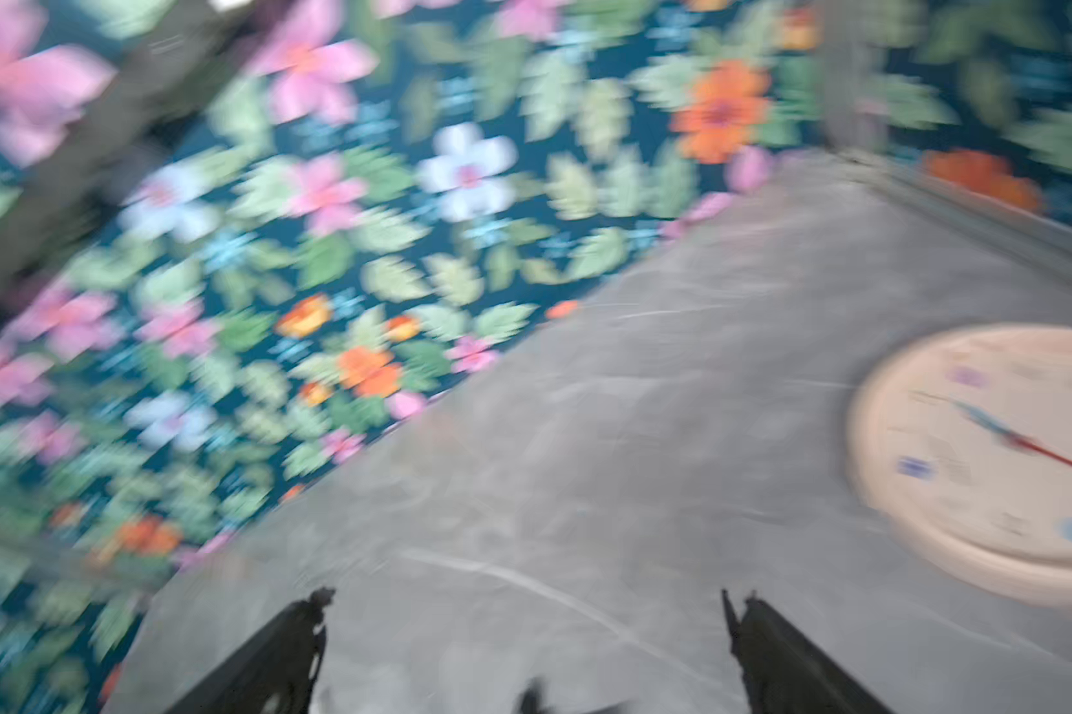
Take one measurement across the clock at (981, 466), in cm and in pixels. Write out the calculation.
Real size: about 12.7 cm
Opposite edges: (981, 327), (981, 586)
Size in pixels = 586 - 327 = 259 px
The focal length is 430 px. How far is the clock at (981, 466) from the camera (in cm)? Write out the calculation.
Distance = focal length * real size / size in pixels = 430 * 12.7 / 259 = 21.1 cm
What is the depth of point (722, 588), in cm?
27.0
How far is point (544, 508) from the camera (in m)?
0.383
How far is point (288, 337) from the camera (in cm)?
51.3
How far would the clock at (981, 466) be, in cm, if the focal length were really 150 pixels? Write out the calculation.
Distance = focal length * real size / size in pixels = 150 * 12.7 / 259 = 7.4 cm
